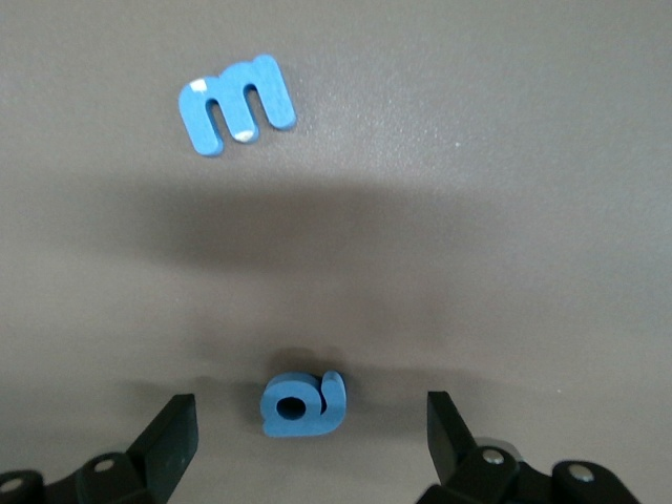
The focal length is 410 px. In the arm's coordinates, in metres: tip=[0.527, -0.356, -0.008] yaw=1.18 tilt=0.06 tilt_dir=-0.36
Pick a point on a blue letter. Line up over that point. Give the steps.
Blue letter: pixel (227, 89)
Spot straight below the gripper: (311, 401)
Offset right in the image ≈ -0.025 m
Offset up in the image ≈ 0.117 m
Image right, in the arm's axes = (cos(yaw), sin(yaw)) = (cos(1.18), sin(1.18)) = (0.381, 0.925)
Image up, in the arm's axes = (-sin(yaw), cos(yaw)) = (-0.925, 0.381)
Move = offset right × image right + offset up × image up = -0.025 × (0.381, 0.925) + 0.117 × (-0.925, 0.381) = (-0.118, 0.021) m
Target = tip + move = (0.527, -0.356) + (-0.118, 0.021) = (0.409, -0.335) m
Distance to move = √((-0.118)² + 0.021²) = 0.120 m
Lined up before moving (within 0.02 m)? 0.120 ≥ 0.02, so no
